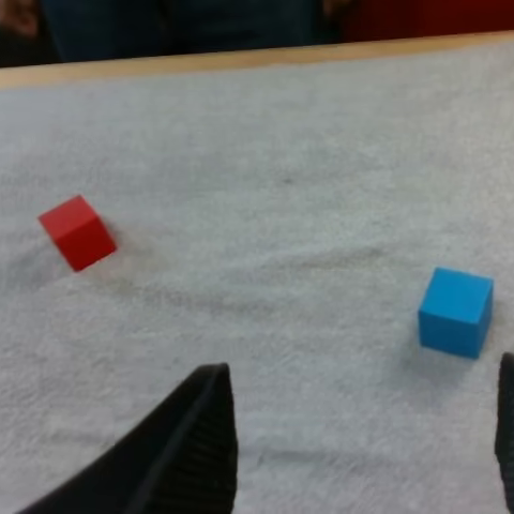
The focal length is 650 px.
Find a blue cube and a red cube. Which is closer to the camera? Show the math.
Blue cube: pixel (454, 310), depth ~ 42.0 cm
Red cube: pixel (76, 230), depth ~ 53.0 cm
Depths: 42.0 < 53.0
Closer to the camera: blue cube
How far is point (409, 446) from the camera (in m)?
0.40
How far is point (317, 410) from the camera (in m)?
0.43
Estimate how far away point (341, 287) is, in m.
0.49
